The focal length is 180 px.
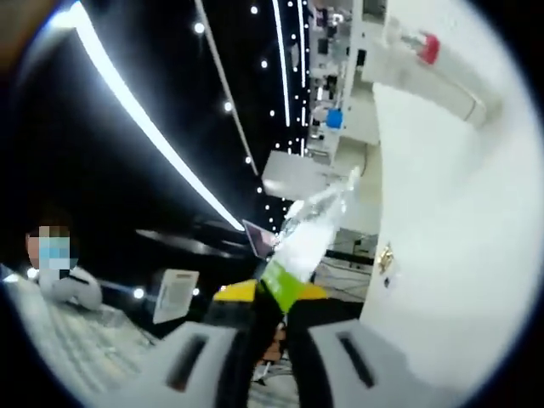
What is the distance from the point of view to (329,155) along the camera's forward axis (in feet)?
11.96

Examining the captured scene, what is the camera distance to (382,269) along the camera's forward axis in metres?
0.35

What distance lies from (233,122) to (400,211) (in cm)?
348.8

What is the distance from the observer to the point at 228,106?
2.58m

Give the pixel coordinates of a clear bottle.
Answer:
(310,229)

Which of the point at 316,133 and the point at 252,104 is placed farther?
the point at 316,133

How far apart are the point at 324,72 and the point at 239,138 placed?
3456 mm

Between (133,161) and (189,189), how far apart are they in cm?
115.9

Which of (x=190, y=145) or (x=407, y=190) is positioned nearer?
(x=407, y=190)

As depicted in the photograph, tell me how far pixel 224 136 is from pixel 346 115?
2.20 metres

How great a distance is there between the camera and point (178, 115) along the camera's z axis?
6.596 feet

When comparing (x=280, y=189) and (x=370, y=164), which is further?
(x=280, y=189)

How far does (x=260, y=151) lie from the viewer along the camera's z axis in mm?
4774

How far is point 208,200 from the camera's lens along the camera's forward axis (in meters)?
2.80

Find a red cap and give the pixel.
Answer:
(429, 59)

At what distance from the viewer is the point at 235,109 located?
2977 millimetres

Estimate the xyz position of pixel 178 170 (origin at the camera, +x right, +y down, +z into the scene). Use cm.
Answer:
(-114.4, -39.7, 194.5)

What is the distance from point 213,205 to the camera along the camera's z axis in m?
2.98

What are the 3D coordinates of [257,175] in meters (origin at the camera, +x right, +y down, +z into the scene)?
(-0.426, -0.762, 4.921)
